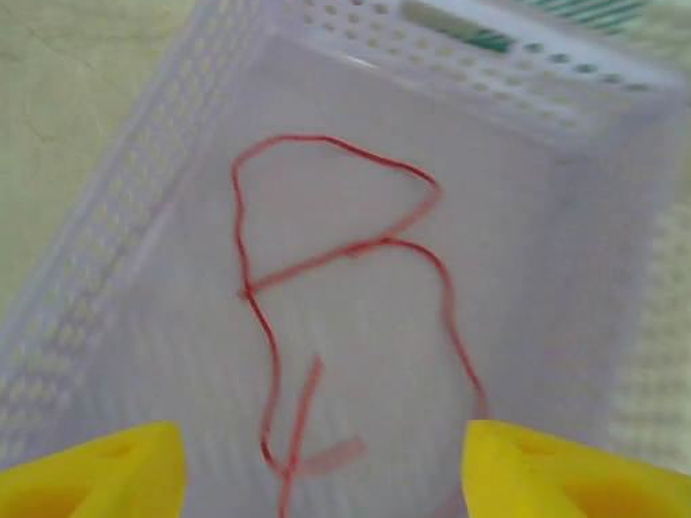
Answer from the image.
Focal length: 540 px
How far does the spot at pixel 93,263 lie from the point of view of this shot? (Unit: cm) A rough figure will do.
About 26 cm from the camera.
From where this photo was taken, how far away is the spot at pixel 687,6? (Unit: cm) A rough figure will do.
I'd estimate 33 cm.
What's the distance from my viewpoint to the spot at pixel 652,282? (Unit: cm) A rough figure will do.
Maybe 25 cm.
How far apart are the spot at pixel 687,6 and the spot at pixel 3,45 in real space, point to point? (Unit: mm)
Looks like 435 mm.
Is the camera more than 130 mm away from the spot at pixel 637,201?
Yes
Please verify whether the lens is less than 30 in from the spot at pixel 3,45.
Yes
